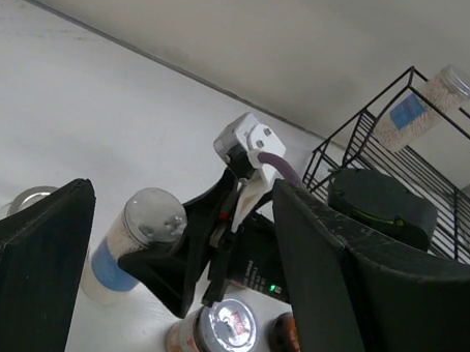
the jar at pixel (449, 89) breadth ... 5.6 cm
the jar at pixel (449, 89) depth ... 56.5 cm
